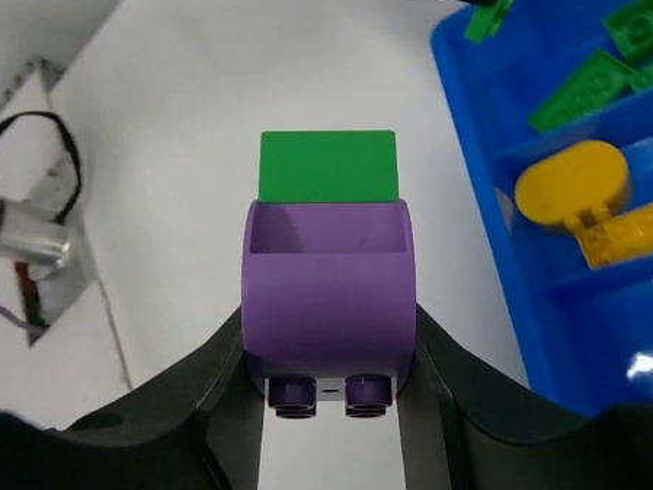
For the log: distance between the bin near (469,151) and the purple brick near (327,295)? No need to be exact. Tell me briefly.

Looks like 23 centimeters.

Say the depth of pixel (409,292). No need to be exact. Tell me briefly.

11 centimeters or so.

What's the range from the camera to the purple brick near (327,295)? No need to be exact. Answer in a sentence.

The camera is 11 centimeters from the purple brick near (327,295).

Tell me the distance between the camera and the bin near (469,151). No need to be exact. Answer in a sentence.

I'd estimate 32 centimeters.

